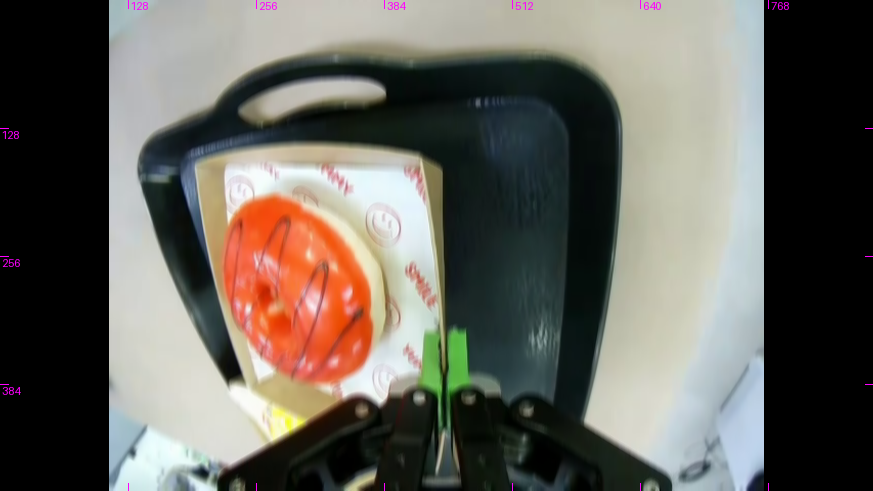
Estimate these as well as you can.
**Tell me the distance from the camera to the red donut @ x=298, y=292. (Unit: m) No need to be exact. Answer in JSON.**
{"value_m": 0.14}

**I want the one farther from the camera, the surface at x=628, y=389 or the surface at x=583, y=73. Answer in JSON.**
{"value": "surface at x=628, y=389"}

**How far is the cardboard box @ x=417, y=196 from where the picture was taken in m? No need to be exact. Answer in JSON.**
{"value_m": 0.14}

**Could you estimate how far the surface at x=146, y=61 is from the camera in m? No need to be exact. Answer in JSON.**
{"value_m": 0.18}

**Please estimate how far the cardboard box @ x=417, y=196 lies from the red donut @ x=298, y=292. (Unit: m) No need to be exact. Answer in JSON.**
{"value_m": 0.06}

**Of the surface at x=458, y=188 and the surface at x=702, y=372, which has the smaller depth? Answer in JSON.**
{"value": "surface at x=458, y=188"}

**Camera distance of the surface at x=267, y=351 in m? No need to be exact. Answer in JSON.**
{"value_m": 0.16}

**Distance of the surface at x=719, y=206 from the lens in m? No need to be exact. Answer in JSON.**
{"value_m": 0.16}

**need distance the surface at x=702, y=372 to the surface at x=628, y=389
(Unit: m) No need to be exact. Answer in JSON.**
{"value_m": 1.51}

